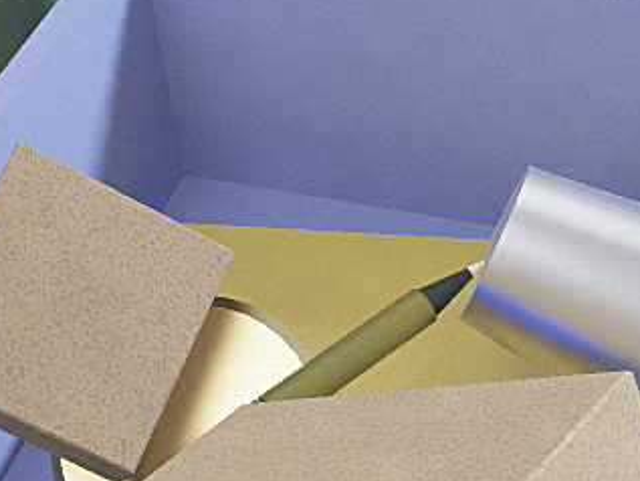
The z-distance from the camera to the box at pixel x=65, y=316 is 38 centimetres.
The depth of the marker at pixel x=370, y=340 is 40 centimetres.
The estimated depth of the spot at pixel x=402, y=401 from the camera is 32 centimetres.
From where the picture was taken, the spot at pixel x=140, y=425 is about 38 centimetres away.
